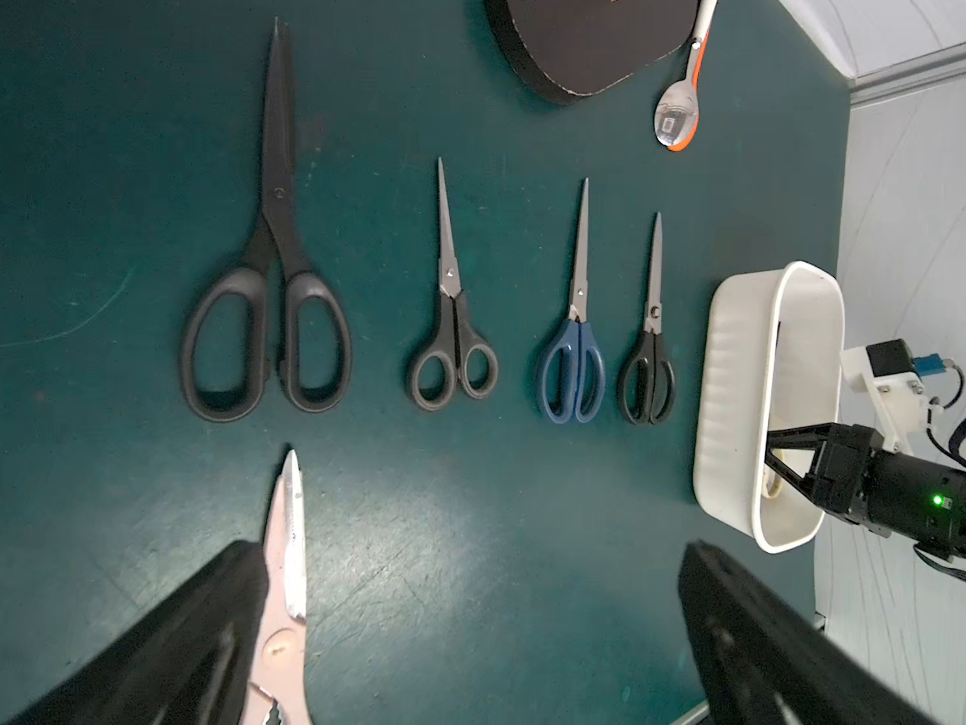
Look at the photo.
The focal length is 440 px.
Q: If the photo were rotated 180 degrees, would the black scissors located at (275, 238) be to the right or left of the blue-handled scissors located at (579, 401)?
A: right
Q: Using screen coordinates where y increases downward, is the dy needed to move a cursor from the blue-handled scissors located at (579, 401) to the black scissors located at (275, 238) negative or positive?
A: negative
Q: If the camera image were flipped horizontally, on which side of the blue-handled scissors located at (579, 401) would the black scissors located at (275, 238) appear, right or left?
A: right
